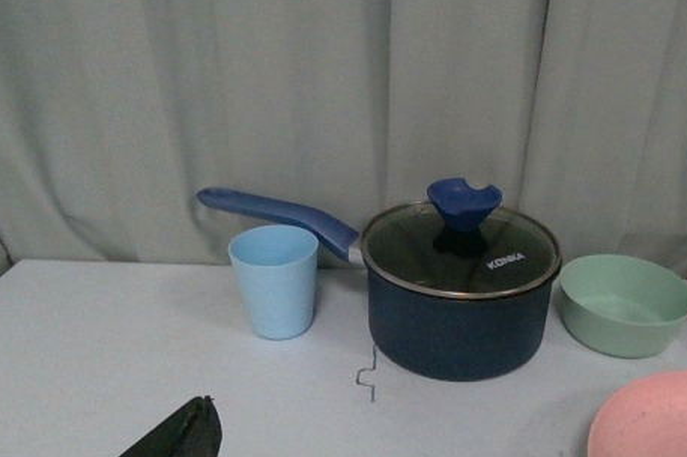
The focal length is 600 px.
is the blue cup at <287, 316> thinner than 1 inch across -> no
